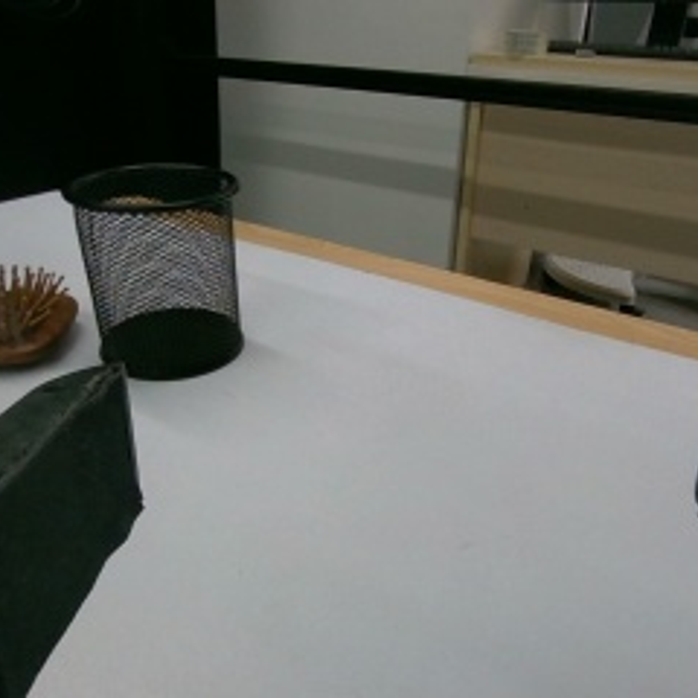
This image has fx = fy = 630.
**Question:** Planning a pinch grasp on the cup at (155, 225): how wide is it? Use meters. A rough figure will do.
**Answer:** 0.07 m wide.

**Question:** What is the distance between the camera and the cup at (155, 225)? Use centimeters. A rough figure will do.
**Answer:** Approximately 31 cm.

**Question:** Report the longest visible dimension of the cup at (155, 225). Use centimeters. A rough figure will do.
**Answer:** Around 12 cm, longest side.

